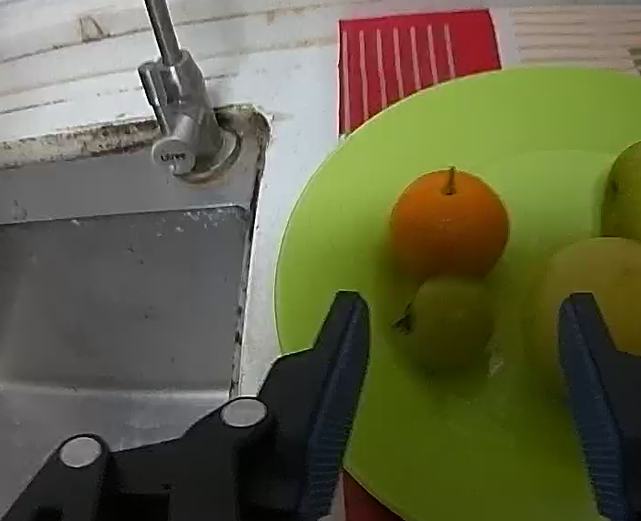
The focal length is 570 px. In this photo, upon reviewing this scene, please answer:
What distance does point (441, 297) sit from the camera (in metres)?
0.166

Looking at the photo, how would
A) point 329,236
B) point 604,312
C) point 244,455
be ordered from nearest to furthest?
point 244,455 < point 604,312 < point 329,236

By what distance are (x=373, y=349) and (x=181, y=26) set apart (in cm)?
24.3

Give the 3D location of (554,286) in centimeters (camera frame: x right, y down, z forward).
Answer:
(6.1, 0.8, 14.2)

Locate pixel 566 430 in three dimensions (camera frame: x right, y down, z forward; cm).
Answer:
(7.0, 5.4, 15.4)

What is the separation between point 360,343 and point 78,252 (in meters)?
0.213

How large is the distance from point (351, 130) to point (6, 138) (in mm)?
241

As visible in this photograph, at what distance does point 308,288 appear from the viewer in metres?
0.191

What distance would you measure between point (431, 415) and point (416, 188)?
2.87 inches

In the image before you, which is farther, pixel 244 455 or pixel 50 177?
pixel 50 177

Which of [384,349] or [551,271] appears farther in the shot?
[384,349]

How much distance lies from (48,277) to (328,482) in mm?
234

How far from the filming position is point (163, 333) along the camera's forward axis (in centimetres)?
24.1

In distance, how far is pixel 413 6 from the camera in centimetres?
29.9

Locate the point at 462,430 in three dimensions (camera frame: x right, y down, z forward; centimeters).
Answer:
(3.9, 5.0, 15.7)

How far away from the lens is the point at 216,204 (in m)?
0.277

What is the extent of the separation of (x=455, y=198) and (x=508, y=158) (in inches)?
2.55

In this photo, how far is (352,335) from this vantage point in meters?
0.108

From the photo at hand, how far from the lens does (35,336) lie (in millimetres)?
252

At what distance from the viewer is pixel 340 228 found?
20.7 cm

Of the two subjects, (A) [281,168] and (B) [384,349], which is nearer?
(B) [384,349]

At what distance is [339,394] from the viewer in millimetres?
97

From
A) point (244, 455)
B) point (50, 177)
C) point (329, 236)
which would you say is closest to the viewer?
point (244, 455)
